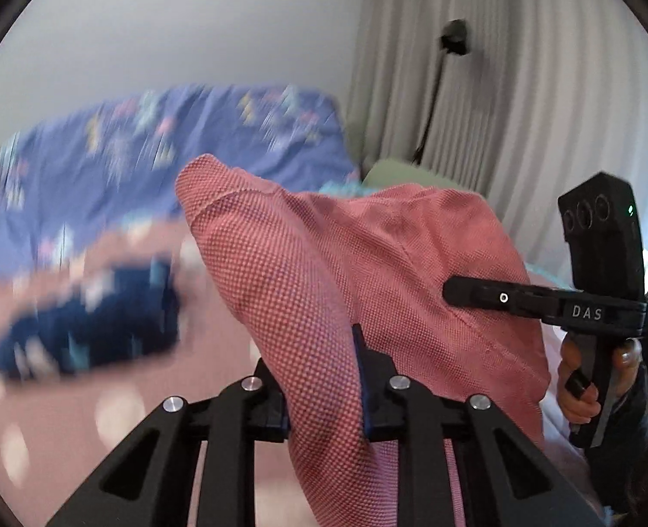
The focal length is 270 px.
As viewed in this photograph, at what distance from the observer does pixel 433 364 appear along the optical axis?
142 mm

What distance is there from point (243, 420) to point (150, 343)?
286 millimetres

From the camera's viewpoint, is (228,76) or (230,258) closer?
(230,258)

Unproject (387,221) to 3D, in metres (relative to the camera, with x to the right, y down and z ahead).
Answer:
(0.040, -0.026, 0.163)

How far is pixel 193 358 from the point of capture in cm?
27.5

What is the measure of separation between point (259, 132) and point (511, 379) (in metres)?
1.035

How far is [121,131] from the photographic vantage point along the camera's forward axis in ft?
1.975

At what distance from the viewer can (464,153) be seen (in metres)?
0.969

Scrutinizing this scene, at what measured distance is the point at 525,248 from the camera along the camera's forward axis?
909 millimetres

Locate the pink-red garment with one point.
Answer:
(352, 261)

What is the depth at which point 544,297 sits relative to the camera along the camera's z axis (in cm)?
10.7

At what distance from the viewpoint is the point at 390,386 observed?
73 millimetres

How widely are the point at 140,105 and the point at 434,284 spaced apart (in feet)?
3.281

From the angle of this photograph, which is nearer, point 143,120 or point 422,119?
point 143,120

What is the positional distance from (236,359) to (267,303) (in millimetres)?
234

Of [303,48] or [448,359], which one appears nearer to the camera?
[448,359]

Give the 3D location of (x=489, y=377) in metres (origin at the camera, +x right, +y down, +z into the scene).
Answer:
(0.108, 0.075, 0.138)

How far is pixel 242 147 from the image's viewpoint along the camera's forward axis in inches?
34.54
